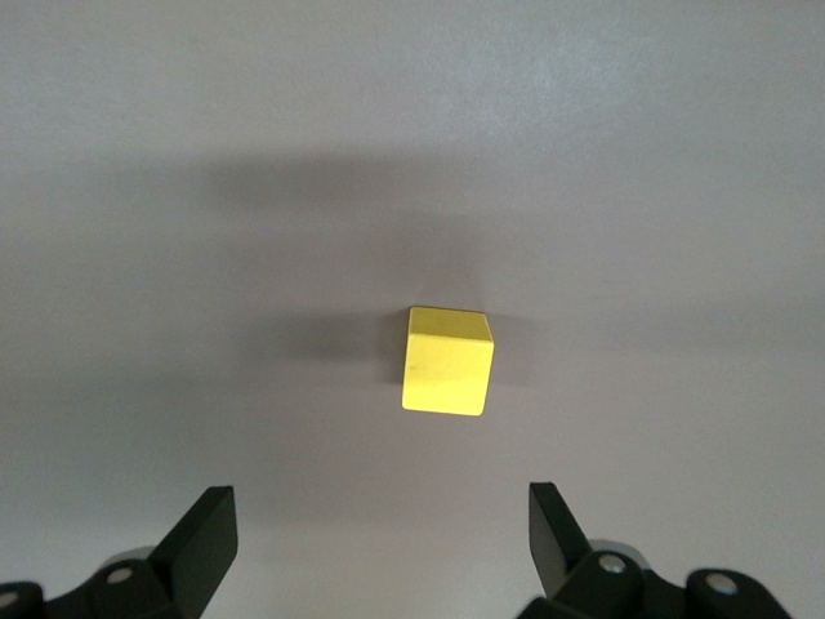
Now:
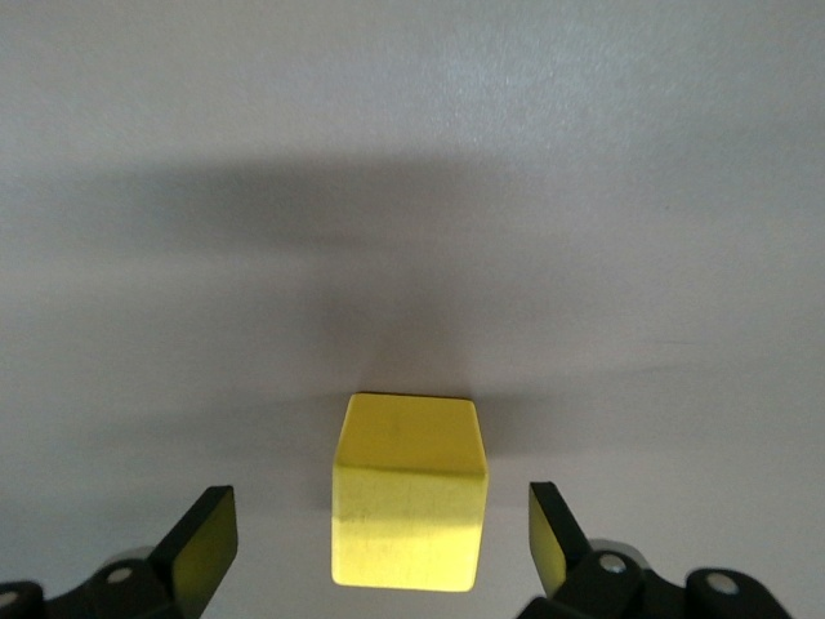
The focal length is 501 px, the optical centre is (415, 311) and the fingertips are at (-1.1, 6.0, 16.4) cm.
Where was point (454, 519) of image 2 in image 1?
[473, 370]
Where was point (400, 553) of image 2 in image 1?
[442, 390]
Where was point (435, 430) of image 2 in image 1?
[463, 325]
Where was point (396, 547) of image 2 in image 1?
[440, 385]
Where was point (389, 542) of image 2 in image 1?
[437, 382]
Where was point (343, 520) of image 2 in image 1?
[411, 368]
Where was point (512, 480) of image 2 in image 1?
[506, 367]
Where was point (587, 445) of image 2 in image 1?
[554, 347]
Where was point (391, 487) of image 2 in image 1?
[440, 348]
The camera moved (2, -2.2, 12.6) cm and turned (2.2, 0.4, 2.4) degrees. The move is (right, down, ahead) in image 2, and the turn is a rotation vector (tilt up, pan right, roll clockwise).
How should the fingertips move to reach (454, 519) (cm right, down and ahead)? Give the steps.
Same point in image 1: (473, 370)
Lens distortion: small
Corrected for the turn = (473, 370) rotated by (-2.2, -0.4, -2.4) degrees = (473, 387)
Disparity in y = 387 − 519 = -132 px
Pixels from centre = 387 − 311 = 76 px
Depth = (focal length × move down − pixels from centre × move ahead) / disparity = (501 × (-2.2) − 76 × 12.6) / (-132) = (-1102.2 − 957.6) / (-132) = -2059.8 / (-132) = 15.6 cm
Right of the camera = (x − centre x) × depth / focal length = (454 − 415) × 15.6 / 501 = 1.2 cm
Down from the camera = (y − centre y) × depth / focal length = (519 − 311) × 15.6 / 501 = 6.5 cm
From the fingertips = (right, down, depth) − fingertips = (1.2, 6.5, 15.6) − (-1.1, 6.0, 16.4) = (2.3, 0.5, -0.8) cm
If I closed now, would that point be between the fingertips? maybe
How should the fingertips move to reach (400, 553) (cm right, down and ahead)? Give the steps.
Same point in image 1: (442, 390)
Lens distortion: small
Corrected for the turn = (442, 390) rotated by (-2.2, -0.4, -2.4) degrees = (442, 409)
Disparity in y = 409 − 553 = -144 px
Pixels from centre = 409 − 311 = 98 px
Depth = (focal length × move down − pixels from centre × move ahead) / disparity = (501 × (-2.2) − 98 × 12.6) / (-144) = (-1102.2 − 1234.8) / (-144) = -2337 / (-144) = 16.2 cm
Right of the camera = (x − centre x) × depth / focal length = (400 − 415) × 16.2 / 501 = -0.5 cm
Down from the camera = (y − centre y) × depth / focal length = (553 − 311) × 16.2 / 501 = 7.8 cm
From the fingertips = (right, down, depth) − fingertips = (-0.5, 7.8, 16.2) − (-1.1, 6.0, 16.4) = (0.6, 1.8, -0.2) cm
If I closed now, would that point be between the fingertips? no
